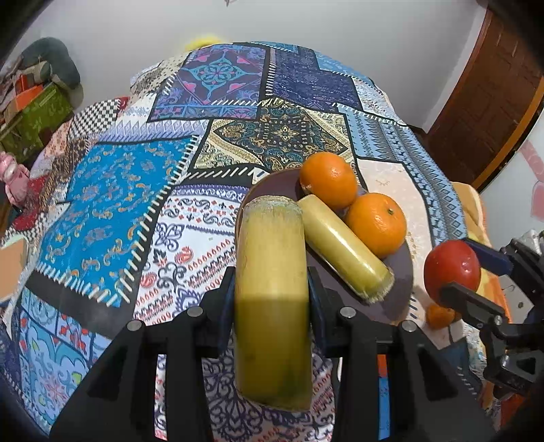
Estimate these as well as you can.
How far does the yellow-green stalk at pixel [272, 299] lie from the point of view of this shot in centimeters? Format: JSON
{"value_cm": 8.7}

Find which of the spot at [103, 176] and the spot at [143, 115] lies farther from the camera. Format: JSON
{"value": "spot at [143, 115]"}

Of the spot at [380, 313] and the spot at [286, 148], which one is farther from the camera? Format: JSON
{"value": "spot at [286, 148]"}

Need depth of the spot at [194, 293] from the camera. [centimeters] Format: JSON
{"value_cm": 15.4}

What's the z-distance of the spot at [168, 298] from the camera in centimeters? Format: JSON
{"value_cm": 14.7}

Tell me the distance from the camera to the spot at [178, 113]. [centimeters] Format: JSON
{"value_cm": 30.1}

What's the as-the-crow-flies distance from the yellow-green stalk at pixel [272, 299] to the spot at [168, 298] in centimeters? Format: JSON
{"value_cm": 10.8}

